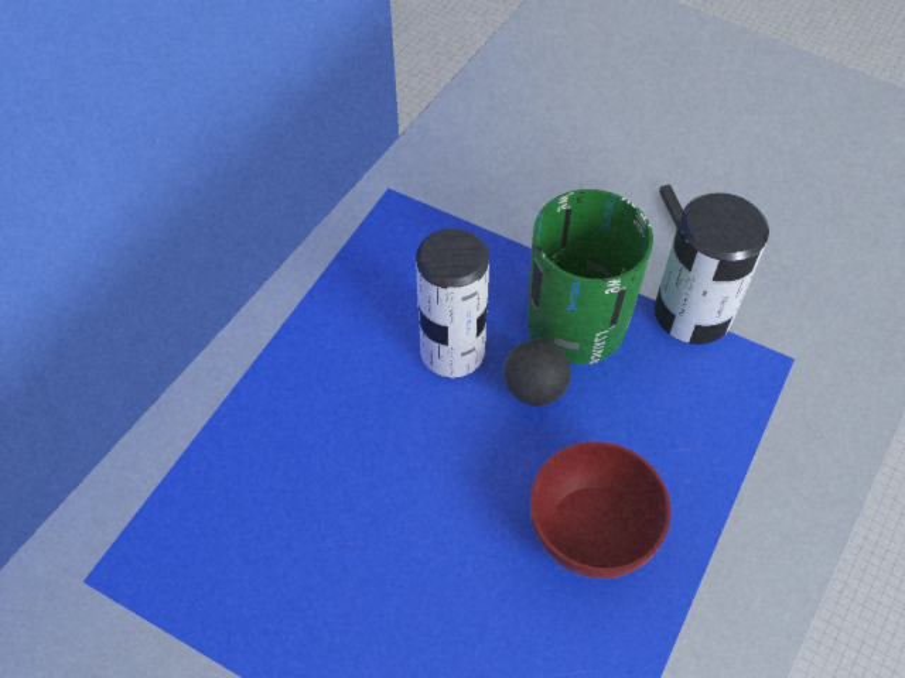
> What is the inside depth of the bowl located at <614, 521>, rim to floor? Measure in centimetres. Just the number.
4.0
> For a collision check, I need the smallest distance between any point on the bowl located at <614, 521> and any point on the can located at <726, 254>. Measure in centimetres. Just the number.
13.6
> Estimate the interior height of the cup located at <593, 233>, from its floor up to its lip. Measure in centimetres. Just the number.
11.3
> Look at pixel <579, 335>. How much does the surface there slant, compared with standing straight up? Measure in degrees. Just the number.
2
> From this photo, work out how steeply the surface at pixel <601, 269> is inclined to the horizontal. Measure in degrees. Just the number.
88
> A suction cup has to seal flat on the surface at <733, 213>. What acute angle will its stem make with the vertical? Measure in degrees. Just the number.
0
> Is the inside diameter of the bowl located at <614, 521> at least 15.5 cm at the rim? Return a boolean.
False
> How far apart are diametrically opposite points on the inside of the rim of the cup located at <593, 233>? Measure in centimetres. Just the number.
8.4
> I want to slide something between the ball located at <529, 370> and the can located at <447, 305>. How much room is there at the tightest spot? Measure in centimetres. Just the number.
2.2
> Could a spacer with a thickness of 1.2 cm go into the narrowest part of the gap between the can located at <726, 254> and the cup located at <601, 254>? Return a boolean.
True
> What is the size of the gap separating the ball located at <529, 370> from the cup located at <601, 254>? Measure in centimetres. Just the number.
0.6
